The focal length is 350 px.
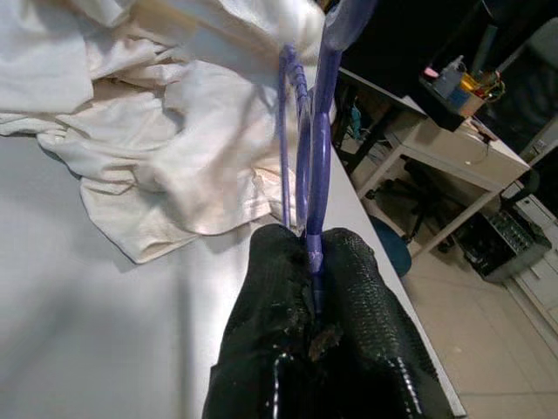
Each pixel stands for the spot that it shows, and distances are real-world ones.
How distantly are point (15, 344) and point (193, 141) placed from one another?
0.142m

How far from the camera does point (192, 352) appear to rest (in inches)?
7.59

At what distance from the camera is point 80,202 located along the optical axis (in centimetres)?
22.0

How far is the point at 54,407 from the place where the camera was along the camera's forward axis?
0.148 m

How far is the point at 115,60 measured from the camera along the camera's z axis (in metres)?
0.248

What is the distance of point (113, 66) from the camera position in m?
0.249

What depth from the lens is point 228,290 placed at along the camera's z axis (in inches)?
9.16

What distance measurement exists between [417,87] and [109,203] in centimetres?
98.7

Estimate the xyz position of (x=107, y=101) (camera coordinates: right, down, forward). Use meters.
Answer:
(-0.124, -0.077, 0.256)

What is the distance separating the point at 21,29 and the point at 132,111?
0.076m

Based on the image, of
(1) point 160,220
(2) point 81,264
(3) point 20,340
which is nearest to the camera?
(3) point 20,340

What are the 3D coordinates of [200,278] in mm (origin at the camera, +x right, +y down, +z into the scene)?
(-50, 45, 226)

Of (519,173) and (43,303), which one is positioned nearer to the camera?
(43,303)

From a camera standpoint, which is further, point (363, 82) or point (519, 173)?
point (519, 173)

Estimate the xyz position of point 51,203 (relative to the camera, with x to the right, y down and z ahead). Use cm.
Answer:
(-13.5, -0.2, 20.9)

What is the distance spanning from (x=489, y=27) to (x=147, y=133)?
3.226 ft

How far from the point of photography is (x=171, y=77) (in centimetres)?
26.4

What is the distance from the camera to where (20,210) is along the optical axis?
198 mm

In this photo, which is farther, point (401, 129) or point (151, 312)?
point (401, 129)

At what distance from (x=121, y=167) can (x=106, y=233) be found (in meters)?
0.048

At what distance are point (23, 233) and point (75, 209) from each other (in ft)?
0.102

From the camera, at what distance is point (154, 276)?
0.211 metres

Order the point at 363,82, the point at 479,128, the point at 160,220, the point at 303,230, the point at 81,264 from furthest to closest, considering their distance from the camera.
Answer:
the point at 479,128
the point at 363,82
the point at 160,220
the point at 81,264
the point at 303,230
